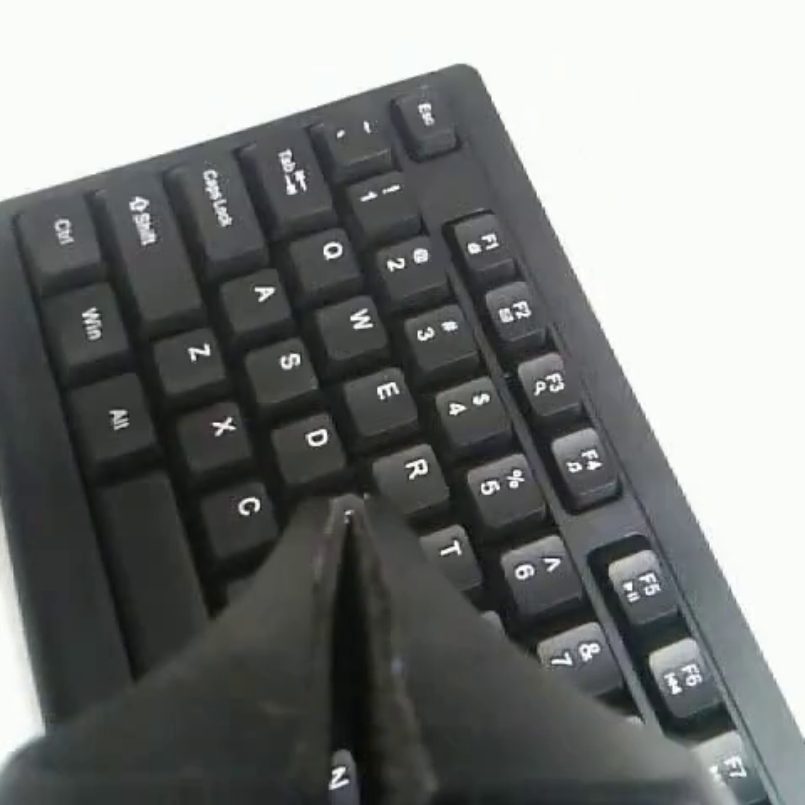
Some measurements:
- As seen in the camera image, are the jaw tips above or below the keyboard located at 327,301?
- Below.
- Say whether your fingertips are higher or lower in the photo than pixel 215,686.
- Higher.
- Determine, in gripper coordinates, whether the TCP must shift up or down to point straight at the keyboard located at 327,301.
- Up.
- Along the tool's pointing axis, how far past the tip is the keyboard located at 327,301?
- About 8.7 centimeters.
